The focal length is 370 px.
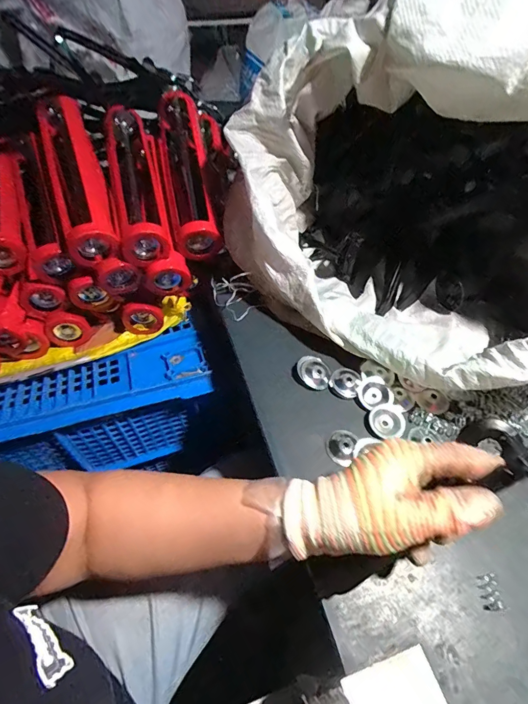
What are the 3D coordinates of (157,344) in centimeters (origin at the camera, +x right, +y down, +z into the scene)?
(-14.9, -1.0, 52.3)

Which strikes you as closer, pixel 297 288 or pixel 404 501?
pixel 404 501

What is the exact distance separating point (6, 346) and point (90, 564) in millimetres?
327

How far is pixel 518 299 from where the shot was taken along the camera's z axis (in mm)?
396

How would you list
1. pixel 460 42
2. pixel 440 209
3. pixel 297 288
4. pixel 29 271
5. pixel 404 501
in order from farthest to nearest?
1. pixel 29 271
2. pixel 440 209
3. pixel 297 288
4. pixel 460 42
5. pixel 404 501

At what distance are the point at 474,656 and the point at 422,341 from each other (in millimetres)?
262

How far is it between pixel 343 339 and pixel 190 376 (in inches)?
7.91

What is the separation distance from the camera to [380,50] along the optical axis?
1.032 ft

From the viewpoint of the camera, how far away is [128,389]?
0.463 m

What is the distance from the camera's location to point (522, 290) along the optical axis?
394 millimetres

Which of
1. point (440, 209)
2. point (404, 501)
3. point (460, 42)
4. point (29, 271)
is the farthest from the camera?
point (29, 271)

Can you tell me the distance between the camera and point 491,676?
9.88 inches

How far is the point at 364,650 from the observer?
0.255m

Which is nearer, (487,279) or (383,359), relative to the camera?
(383,359)

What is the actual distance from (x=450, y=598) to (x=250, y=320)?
1.025 ft

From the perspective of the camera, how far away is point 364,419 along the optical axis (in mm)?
363

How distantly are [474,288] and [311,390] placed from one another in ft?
0.721

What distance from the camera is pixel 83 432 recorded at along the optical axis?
0.470 m

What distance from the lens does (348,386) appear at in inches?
15.02

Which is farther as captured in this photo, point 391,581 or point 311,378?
point 311,378

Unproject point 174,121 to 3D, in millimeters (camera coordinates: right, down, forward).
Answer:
(-135, -346, 562)

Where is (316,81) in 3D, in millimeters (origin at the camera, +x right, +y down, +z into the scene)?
(51, -261, 360)

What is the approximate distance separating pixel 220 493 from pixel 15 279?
0.418 meters
